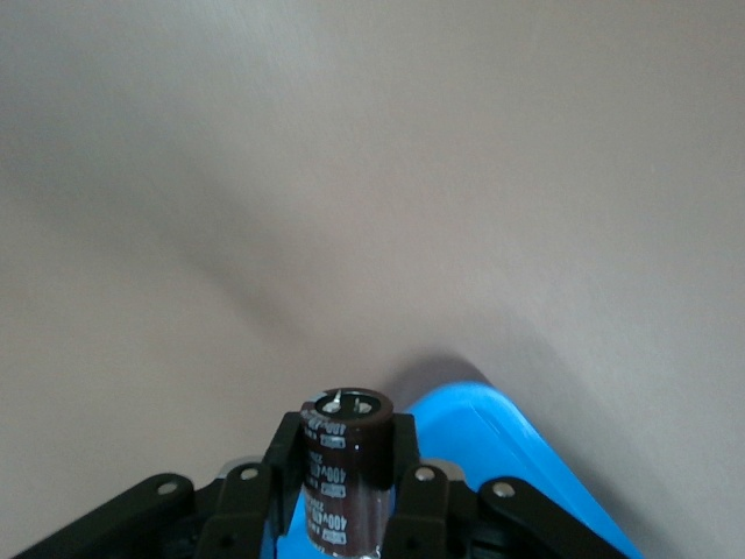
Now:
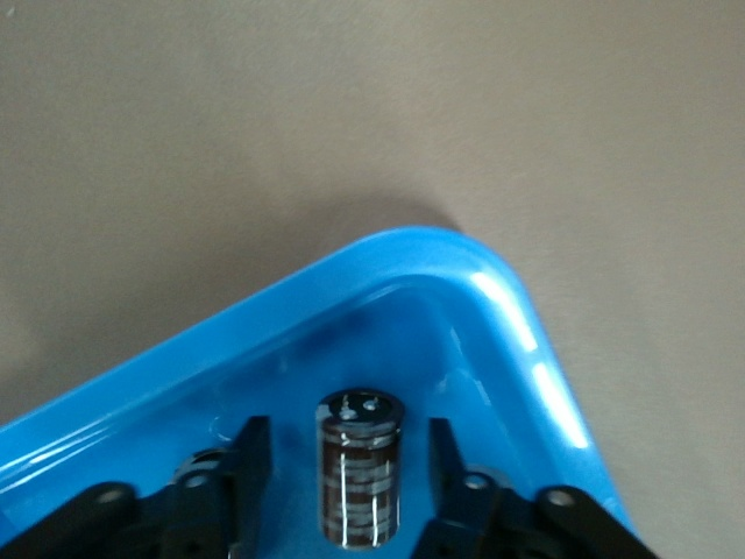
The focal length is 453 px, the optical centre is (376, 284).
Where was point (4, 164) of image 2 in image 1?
[238, 387]
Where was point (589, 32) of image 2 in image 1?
[517, 263]
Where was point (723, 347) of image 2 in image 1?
[634, 398]
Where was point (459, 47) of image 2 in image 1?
[454, 284]
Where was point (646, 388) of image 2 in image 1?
[598, 428]
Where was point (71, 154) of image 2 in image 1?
[270, 375]
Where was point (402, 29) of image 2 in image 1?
[424, 283]
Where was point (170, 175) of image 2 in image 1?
[321, 374]
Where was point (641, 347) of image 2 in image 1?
[589, 408]
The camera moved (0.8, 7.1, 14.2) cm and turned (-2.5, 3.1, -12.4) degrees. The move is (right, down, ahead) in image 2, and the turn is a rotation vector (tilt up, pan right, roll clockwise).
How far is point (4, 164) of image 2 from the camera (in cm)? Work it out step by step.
Match in image 1: (238, 387)
Lens distortion: small
Without the rotation = (238, 387) rotated by (2.5, -3.1, 12.4) degrees = (195, 333)
Shift in x = 195 - 4 = 191 px
Pixels from centre = 195 - 376 = -181 px
Depth = (focal length * move right - pixels from centre * move ahead) / shift = (453 * 0.8 - (-181) * 14.2) / 191 = (362.4 - (-2570.2)) / 191 = 2932.6 / 191 = 15.4 cm
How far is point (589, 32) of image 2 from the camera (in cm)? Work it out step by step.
Match in image 1: (517, 263)
Lens distortion: small
Without the rotation = (517, 263) rotated by (2.5, -3.1, 12.4) degrees = (494, 272)
Shift in y = 272 - 32 = 240 px
Pixels from centre = 272 - 284 = -12 px
Depth = (focal length * move down - pixels from centre * move ahead) / shift = (453 * 7.1 - (-12) * 14.2) / 240 = (3216.3 - (-170.4)) / 240 = 3386.7 / 240 = 14.1 cm
